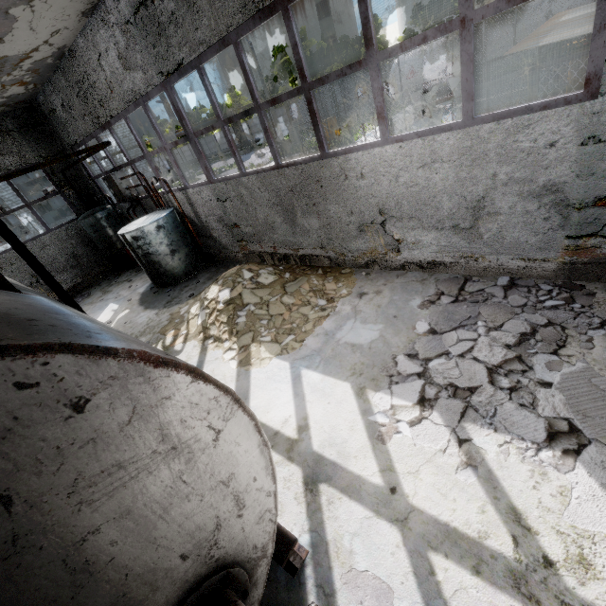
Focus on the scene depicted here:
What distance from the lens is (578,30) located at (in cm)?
546

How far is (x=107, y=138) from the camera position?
33.9 m

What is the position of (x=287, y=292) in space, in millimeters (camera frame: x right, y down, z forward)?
(-365, -254, 7078)

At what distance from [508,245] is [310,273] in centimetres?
429

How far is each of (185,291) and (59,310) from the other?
756 cm

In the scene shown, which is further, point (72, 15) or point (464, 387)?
point (72, 15)

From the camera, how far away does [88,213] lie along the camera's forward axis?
12773 mm

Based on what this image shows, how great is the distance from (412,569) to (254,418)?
2136mm

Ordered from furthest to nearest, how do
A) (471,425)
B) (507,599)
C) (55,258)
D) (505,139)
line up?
(55,258) → (505,139) → (471,425) → (507,599)

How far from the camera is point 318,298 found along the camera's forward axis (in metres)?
6.87

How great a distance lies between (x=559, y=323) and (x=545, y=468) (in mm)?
2255

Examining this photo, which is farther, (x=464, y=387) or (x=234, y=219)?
(x=234, y=219)

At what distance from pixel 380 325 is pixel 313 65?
141ft

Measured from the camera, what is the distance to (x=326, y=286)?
23.5ft

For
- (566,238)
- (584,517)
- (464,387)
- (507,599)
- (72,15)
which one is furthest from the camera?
(72,15)

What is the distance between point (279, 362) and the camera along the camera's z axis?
563cm

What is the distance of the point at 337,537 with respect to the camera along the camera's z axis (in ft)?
10.4

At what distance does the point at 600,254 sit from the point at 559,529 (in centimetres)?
391

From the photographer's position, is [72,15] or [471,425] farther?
[72,15]

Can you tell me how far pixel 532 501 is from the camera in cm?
289

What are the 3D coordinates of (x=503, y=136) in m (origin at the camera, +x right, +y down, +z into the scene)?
(2.84, -2.36, 4.30)

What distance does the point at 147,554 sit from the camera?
1.78 meters

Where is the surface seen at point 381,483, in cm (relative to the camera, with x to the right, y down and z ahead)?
(89, 205, 344)
